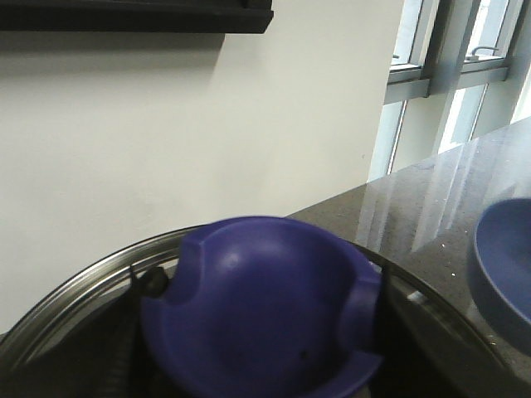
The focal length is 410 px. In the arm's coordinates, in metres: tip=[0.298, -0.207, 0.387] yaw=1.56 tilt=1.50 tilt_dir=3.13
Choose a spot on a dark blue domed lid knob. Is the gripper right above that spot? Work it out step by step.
Dark blue domed lid knob: pixel (261, 311)
Where the gripper would land: (264, 298)
Gap right in the image ≈ -0.001 m
Gap up in the image ≈ -0.010 m
Image right, in the arm's axes = (cos(yaw), sin(yaw)) = (cos(1.56), sin(1.56)) = (0.011, 1.000)
Image up, in the arm's axes = (-sin(yaw), cos(yaw)) = (-1.000, 0.011)
Move = gap right * image right + gap up * image up = -0.001 * (0.011, 1.000) + (-0.010) * (-1.000, 0.011) = (0.010, -0.001) m
Goal = tip + move = (0.298, -0.207) + (0.010, -0.001) = (0.308, -0.208) m
Length of the move = sqrt(0.010^2 + (-0.001)^2) = 0.010 m
Lined up (within 0.02 m)? 0.010 < 0.02, so yes
